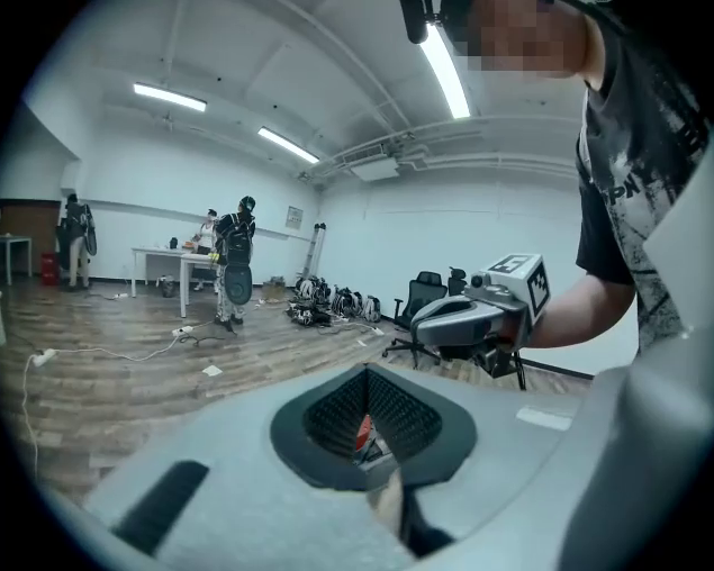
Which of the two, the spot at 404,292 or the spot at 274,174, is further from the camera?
The spot at 274,174, it's more distant.

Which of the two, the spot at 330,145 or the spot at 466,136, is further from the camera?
The spot at 330,145, it's more distant.

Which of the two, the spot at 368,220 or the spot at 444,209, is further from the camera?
The spot at 368,220, it's more distant.

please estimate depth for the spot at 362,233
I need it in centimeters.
Close to 374 centimeters.

